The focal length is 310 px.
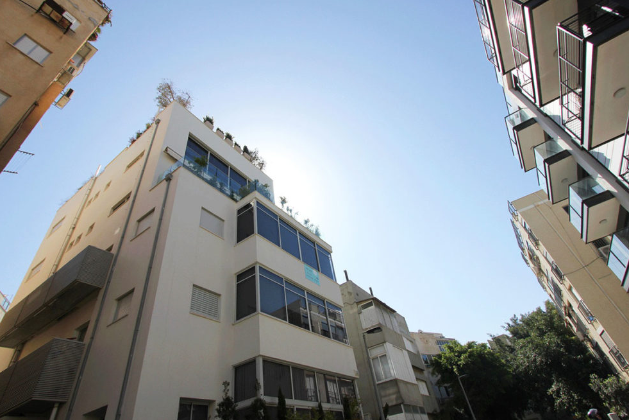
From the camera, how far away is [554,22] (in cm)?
1020

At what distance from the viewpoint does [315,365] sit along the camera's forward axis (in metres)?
12.1

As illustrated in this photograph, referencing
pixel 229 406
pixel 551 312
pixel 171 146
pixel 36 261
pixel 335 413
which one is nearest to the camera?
pixel 229 406

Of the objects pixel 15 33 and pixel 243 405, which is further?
pixel 15 33

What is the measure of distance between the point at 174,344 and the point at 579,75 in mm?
16214

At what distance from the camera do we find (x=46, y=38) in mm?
13365

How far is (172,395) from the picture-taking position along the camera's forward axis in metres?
8.75

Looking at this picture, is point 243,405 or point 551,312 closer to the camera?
point 243,405

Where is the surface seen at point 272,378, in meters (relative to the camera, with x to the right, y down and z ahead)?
(-1.43, 5.63, 10.32)

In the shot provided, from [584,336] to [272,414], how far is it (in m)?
29.3

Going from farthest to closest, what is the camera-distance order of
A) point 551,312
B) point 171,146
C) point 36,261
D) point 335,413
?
point 551,312 > point 36,261 > point 171,146 > point 335,413

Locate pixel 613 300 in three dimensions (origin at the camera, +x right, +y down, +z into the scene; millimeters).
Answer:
(16887, 5121, 17611)

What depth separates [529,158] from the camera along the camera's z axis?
690 inches

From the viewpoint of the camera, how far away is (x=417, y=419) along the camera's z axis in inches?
799

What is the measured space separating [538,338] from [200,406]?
107 ft

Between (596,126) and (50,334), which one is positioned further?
(50,334)

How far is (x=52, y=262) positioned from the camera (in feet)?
59.3

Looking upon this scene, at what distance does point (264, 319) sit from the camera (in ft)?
36.4

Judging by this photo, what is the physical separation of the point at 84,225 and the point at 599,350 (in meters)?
37.2

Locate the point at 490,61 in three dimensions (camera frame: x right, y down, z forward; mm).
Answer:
(9783, -8260, 17252)

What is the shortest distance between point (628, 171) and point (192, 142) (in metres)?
19.2

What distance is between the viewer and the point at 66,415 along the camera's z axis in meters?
9.33

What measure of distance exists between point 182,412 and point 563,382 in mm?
31022
